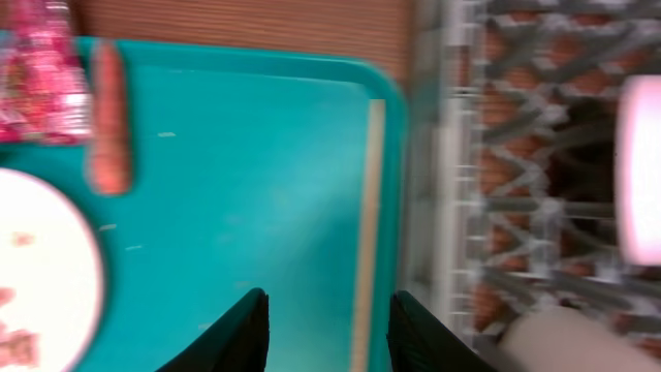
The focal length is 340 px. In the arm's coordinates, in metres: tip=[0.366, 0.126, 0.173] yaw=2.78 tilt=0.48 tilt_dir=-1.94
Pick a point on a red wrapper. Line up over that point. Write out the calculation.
Red wrapper: at (44, 94)
Spot straight below the gripper: (328, 237)
Offset right in the image ≈ -0.230 m
Offset up in the image ≈ 0.116 m
Image right, in the arm's axes = (cos(yaw), sin(yaw)) = (cos(2.78), sin(2.78)) = (-0.935, 0.354)
Image up, in the arm's axes = (-sin(yaw), cos(yaw)) = (-0.354, -0.935)
Move = offset right × image right + offset up × image up = -0.230 × (-0.935, 0.354) + 0.116 × (-0.354, -0.935) = (0.174, -0.190) m
Target = tip + move = (0.366, 0.126) + (0.174, -0.190) = (0.540, -0.064) m
Distance to move = √(0.174² + (-0.190)²) = 0.258 m
Lined up before moving (within 0.02 m)? 0.258 ≥ 0.02, so no
